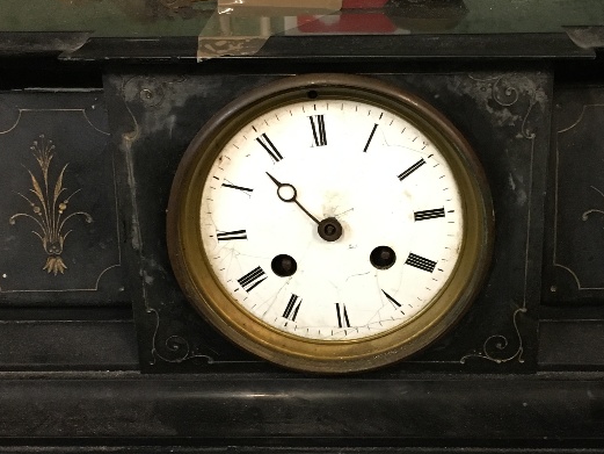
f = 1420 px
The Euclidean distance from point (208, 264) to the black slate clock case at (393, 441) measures 108mm.
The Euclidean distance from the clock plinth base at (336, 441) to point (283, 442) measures 23mm.
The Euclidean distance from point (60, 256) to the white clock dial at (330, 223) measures 123mm.
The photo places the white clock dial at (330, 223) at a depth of 584mm.
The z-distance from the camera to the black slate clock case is 600mm.
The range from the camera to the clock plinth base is 601mm.
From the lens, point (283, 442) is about 601mm away.
